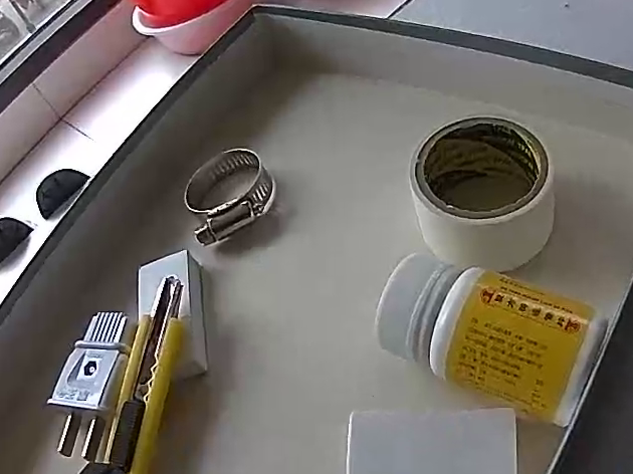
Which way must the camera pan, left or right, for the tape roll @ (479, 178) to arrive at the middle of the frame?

right

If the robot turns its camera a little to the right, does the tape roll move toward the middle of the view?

yes

